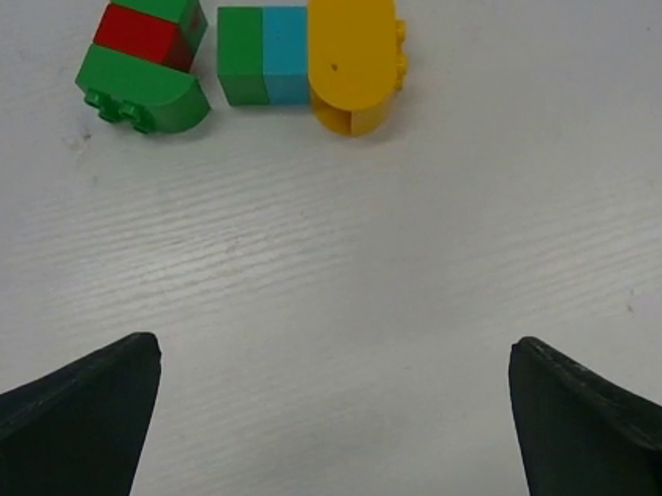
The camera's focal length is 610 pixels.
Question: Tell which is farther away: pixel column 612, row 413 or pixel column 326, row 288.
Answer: pixel column 326, row 288

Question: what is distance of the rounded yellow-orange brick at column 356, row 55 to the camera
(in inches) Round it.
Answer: 10

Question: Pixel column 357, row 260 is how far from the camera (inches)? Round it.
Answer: 11

